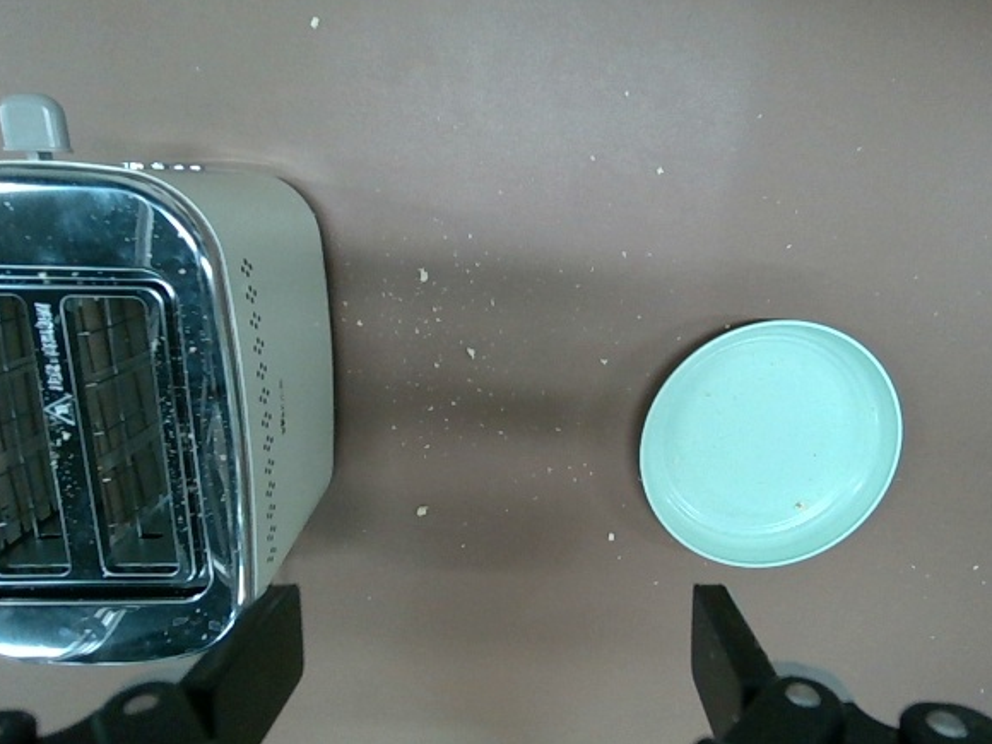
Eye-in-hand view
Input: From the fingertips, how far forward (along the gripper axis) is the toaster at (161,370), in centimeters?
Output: 13.5
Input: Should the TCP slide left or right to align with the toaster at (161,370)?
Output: left
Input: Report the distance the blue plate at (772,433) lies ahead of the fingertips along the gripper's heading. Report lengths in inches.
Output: 13.6
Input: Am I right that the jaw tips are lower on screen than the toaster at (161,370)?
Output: yes
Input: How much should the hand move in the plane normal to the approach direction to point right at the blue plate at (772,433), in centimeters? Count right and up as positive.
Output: 18.8, -3.4
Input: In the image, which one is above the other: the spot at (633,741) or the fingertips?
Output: the fingertips
